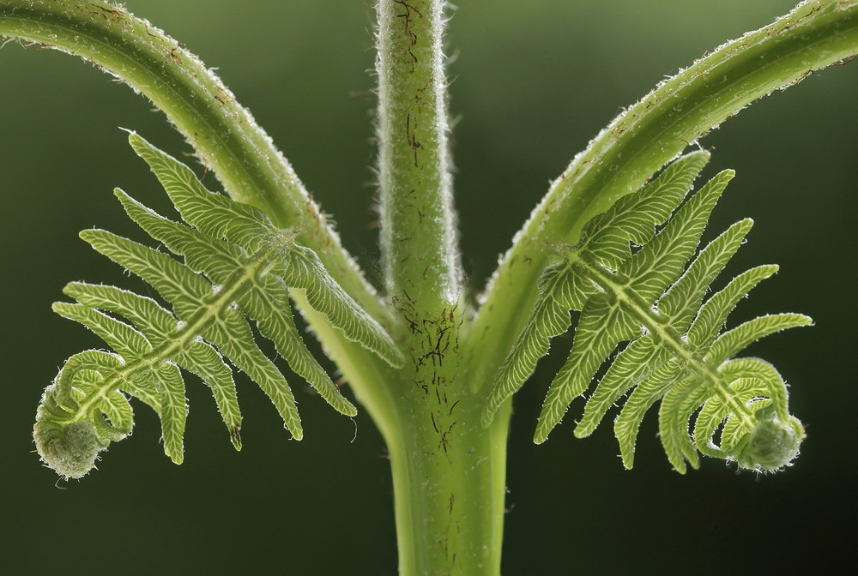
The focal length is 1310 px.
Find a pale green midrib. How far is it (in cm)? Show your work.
Pixel: (181, 334)
Edge pixels: (69, 422), (277, 255)
Size in pixels = √((277 - 69)² + (422 - 255)²) = 267 px
Real size ≈ 1.6 cm
Distance from the camera = focal length · real size / size in pixels = 1310 · 1.6 / 267 = 7.9 cm
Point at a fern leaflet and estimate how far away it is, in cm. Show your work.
Pixel: (193, 327)
Edge pixels: (36, 419), (309, 249)
Size in pixels = √((309 - 36)² + (419 - 249)²) = 322 px
Real size ≈ 1.9 cm
Distance from the camera = focal length · real size / size in pixels = 1310 · 1.9 / 322 = 7.7 cm
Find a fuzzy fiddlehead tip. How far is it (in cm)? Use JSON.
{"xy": [68, 447], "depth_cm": 7.8}
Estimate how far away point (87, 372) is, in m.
0.078
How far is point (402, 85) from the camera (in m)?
0.084
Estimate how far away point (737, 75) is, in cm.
8.0
